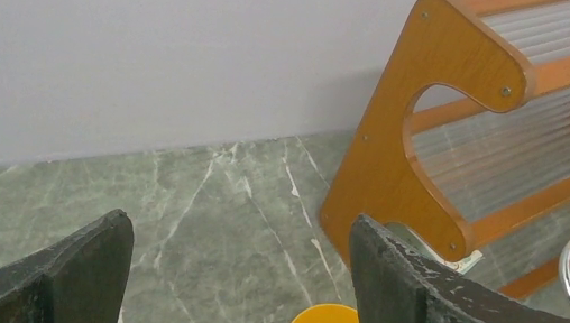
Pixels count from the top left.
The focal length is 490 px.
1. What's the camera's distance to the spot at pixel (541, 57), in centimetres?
That's 35.4 cm.
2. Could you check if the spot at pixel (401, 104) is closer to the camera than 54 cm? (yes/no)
Yes.
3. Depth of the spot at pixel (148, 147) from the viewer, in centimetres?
Roughly 59.7 cm from the viewpoint.
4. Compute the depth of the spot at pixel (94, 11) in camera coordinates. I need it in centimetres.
Depth: 44.9 cm.
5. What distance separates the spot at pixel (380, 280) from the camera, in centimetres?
It's roughly 11.1 cm from the lens.
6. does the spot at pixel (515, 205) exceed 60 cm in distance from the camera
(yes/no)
No.
